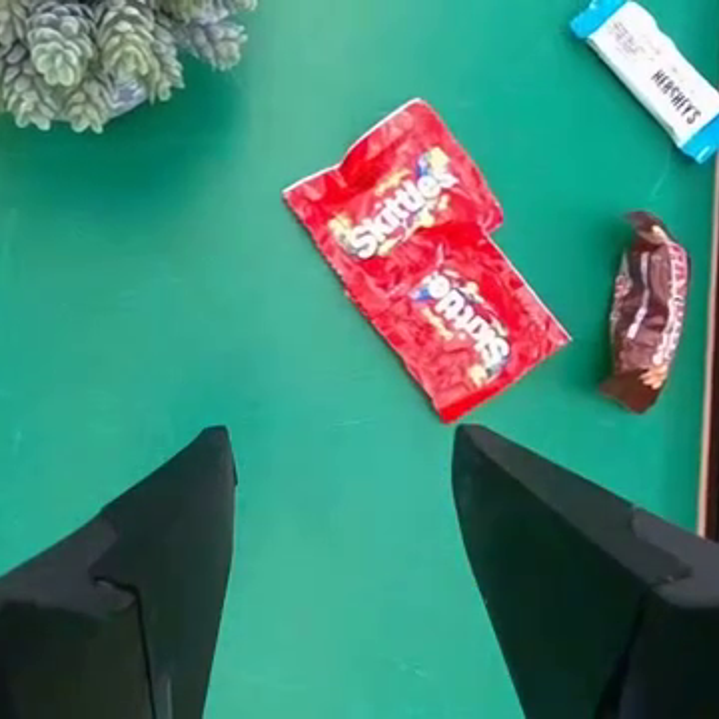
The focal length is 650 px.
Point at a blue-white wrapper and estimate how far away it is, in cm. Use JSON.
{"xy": [658, 74], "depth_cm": 31.5}
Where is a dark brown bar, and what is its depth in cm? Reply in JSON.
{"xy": [644, 310], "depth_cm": 29.6}
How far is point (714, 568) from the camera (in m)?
0.061
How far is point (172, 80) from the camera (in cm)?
23.3
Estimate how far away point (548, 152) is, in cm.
31.9
